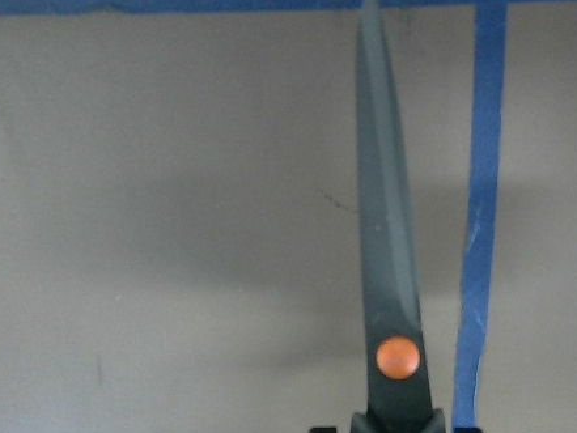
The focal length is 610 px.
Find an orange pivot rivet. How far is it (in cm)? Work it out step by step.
Location: (398, 353)
Opposite edges: (376, 357), (419, 357)
Size in the image = 419 − 376 = 43 px
True size ≈ 1.0 cm
Depth = focal length × true size / size in the image = 610 × 1.0 / 43 = 14.2 cm
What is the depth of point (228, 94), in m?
0.211
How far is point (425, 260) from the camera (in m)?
0.225
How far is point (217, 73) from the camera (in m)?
0.209
